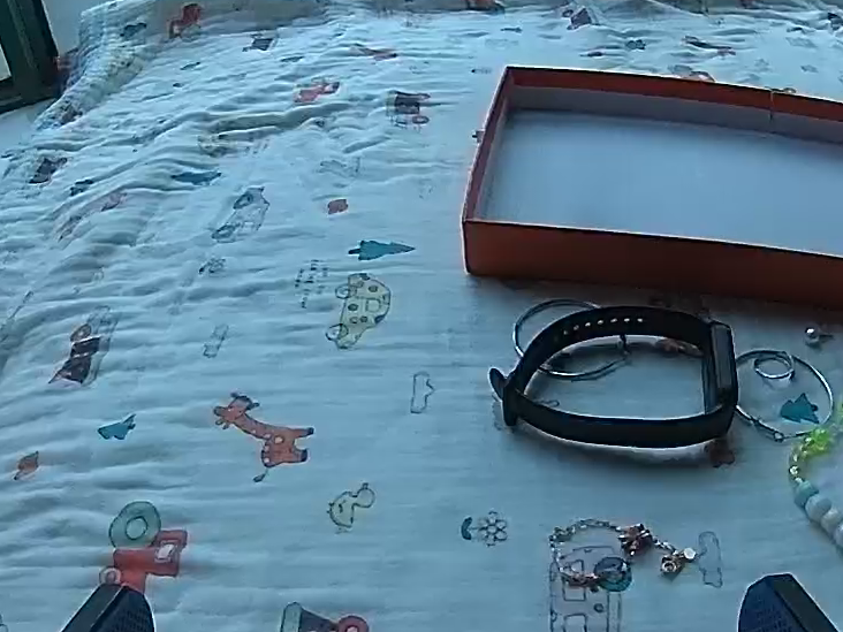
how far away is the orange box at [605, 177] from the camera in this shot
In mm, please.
395 mm
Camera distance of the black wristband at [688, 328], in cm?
28.8 cm
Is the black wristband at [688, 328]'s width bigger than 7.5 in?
nope
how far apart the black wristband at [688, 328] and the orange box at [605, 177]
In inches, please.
5.6 in
